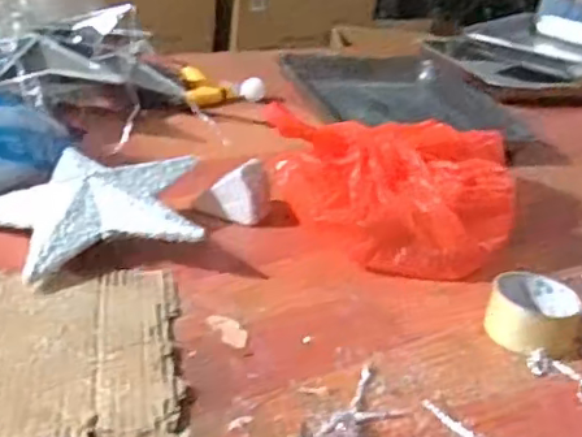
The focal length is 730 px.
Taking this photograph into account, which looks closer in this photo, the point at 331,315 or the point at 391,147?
the point at 331,315

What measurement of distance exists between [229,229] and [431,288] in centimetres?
23.4

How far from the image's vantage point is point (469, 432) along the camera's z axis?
1.851ft

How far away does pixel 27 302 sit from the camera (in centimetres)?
65.2

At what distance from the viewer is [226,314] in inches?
26.92

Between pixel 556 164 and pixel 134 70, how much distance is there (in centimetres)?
69.2

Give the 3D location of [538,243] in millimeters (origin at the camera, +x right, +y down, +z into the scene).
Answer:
(321, 33, 952)

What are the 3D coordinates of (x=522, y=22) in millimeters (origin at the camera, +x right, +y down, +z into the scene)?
(654, -551, 2068)

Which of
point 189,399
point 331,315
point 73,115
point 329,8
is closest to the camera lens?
point 189,399

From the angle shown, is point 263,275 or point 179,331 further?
point 263,275

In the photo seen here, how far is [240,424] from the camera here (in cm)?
54.8

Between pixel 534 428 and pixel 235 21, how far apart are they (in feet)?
7.334

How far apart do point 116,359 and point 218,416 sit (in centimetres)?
10.2

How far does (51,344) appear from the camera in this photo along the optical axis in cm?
60.1

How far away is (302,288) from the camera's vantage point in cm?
74.5

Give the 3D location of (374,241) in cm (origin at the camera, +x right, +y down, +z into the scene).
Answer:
(8.7, 2.4, 75.7)

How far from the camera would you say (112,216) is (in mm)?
736

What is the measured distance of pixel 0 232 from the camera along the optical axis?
0.753 meters

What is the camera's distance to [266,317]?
26.95 inches

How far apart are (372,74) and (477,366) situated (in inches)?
36.66

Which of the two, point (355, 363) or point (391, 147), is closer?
point (355, 363)

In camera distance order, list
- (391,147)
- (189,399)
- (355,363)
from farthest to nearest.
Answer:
1. (391,147)
2. (355,363)
3. (189,399)

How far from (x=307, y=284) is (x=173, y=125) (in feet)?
1.578
